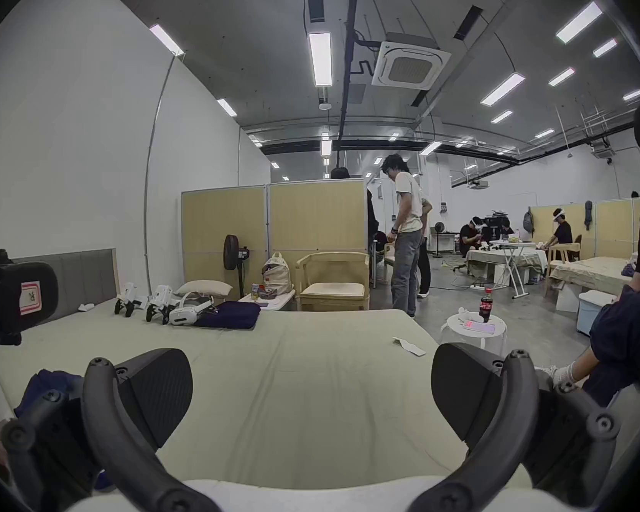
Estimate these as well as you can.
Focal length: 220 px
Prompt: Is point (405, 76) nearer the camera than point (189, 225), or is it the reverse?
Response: point (189, 225)

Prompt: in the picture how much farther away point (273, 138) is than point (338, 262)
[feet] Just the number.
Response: 14.1

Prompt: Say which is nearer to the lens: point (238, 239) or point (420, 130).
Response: point (238, 239)

